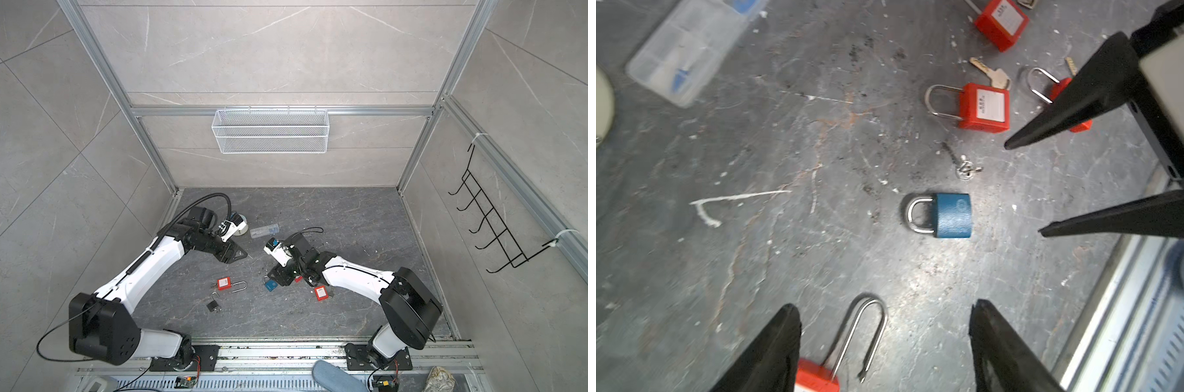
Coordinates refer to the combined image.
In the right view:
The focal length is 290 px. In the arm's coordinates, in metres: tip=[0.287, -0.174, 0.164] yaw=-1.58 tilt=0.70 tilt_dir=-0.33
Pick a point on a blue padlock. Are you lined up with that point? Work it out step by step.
Blue padlock: at (953, 214)
Going straight down, the gripper lands at: (836, 257)
Offset right in the image ≈ 0.101 m
Offset up in the image ≈ 0.032 m
Image right, in the arm's axes = (cos(yaw), sin(yaw)) = (cos(-1.58), sin(-1.58)) = (-0.009, -1.000)
Image up, in the arm's axes = (-sin(yaw), cos(yaw)) = (1.000, -0.009)
Move = offset right * image right + offset up * image up = 0.101 * (-0.009, -1.000) + 0.032 * (1.000, -0.009) = (0.031, -0.101) m
New position = tip + move = (0.287, -0.174) + (0.031, -0.101) = (0.318, -0.275) m
Distance to move = sqrt(0.031^2 + (-0.101)^2) = 0.106 m
Lined up (within 0.02 m)? 0.106 >= 0.02, so no
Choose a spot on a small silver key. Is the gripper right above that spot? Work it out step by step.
Small silver key: at (963, 169)
Going straight down, the gripper lands at: (836, 257)
Offset right in the image ≈ 0.122 m
Offset up in the image ≈ 0.072 m
Image right, in the arm's axes = (cos(yaw), sin(yaw)) = (cos(-1.58), sin(-1.58)) = (-0.009, -1.000)
Image up, in the arm's axes = (-sin(yaw), cos(yaw)) = (1.000, -0.009)
Move = offset right * image right + offset up * image up = 0.122 * (-0.009, -1.000) + 0.072 * (1.000, -0.009) = (0.071, -0.123) m
New position = tip + move = (0.287, -0.174) + (0.071, -0.123) = (0.358, -0.297) m
Distance to move = sqrt(0.071^2 + (-0.123)^2) = 0.142 m
Lined up (within 0.02 m)? 0.142 >= 0.02, so no
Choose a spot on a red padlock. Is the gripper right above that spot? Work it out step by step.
Red padlock: at (816, 390)
Going straight down, the gripper lands at: (836, 257)
Offset right in the image ≈ -0.013 m
Offset up in the image ≈ -0.081 m
Image right, in the arm's axes = (cos(yaw), sin(yaw)) = (cos(-1.58), sin(-1.58)) = (-0.009, -1.000)
Image up, in the arm's axes = (-sin(yaw), cos(yaw)) = (1.000, -0.009)
Move = offset right * image right + offset up * image up = -0.013 * (-0.009, -1.000) + (-0.081) * (1.000, -0.009) = (-0.081, 0.014) m
New position = tip + move = (0.287, -0.174) + (-0.081, 0.014) = (0.206, -0.160) m
Distance to move = sqrt((-0.081)^2 + 0.014^2) = 0.082 m
Lined up (within 0.02 m)? 0.082 >= 0.02, so no
